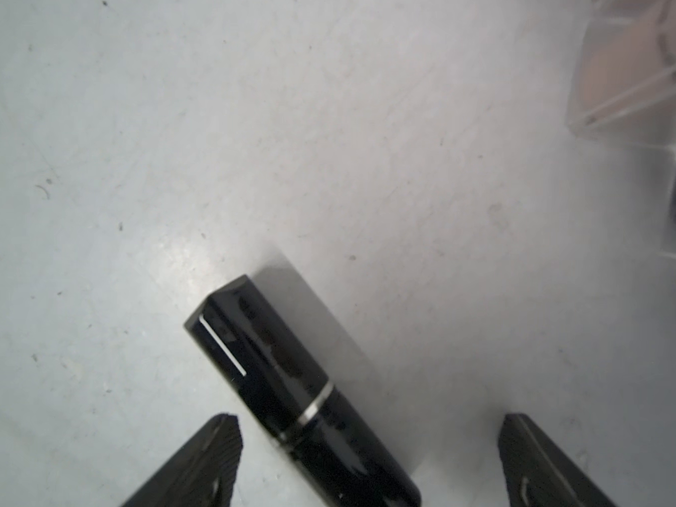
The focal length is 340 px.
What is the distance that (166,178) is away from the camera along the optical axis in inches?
4.24

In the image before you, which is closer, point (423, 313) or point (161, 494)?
point (161, 494)

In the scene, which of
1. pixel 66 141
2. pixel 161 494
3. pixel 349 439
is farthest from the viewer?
pixel 66 141

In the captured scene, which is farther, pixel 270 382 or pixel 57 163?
pixel 57 163

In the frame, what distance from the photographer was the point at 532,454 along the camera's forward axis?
78 millimetres

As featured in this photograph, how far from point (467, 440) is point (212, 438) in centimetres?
6.9

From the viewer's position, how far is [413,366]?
3.85 inches

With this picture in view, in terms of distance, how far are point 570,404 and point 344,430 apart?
64mm

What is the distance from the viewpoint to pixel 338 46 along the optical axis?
0.305 feet

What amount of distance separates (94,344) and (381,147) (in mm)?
110

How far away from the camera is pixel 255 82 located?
0.10 metres

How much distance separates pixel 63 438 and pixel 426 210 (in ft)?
0.46

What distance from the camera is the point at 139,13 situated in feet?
0.34

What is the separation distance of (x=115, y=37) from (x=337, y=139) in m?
0.07

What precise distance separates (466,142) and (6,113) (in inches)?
5.66

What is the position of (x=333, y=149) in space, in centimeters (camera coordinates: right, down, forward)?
(-0.1, -2.8, 9.6)

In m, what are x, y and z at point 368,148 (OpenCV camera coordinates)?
(0.009, -0.028, 0.094)

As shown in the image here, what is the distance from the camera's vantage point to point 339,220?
0.10 meters

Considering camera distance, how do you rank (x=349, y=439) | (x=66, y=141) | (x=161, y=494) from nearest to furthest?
(x=161, y=494), (x=349, y=439), (x=66, y=141)

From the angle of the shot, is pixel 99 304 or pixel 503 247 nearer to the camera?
pixel 503 247

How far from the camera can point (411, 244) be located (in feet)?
0.31

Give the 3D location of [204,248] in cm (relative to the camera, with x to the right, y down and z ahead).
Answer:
(-4.0, -0.2, 10.7)

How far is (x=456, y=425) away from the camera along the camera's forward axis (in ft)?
0.32
